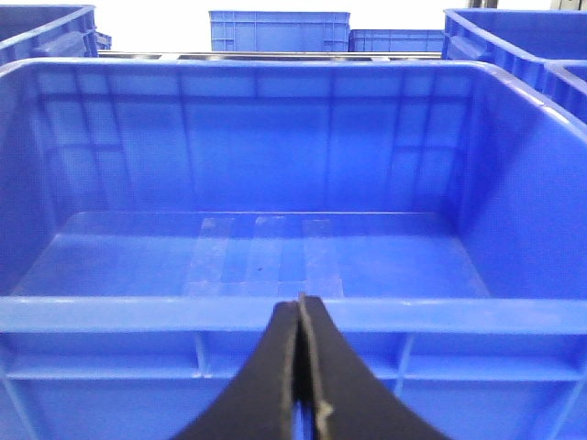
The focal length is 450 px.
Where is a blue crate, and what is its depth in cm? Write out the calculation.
Pixel: (239, 31)
Opposite edges: (211, 31), (348, 32)
Apparent size = √((348 − 211)² + (32 − 31)²) = 137 px
Actual size ≈ 43.3 cm
Distance = focal length × actual size / apparent size = 450 × 43.3 / 137 = 142.2 cm
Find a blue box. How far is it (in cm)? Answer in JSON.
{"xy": [504, 45], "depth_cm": 49.3}
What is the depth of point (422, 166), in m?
0.460
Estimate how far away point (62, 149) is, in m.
0.445
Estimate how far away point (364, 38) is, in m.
1.755
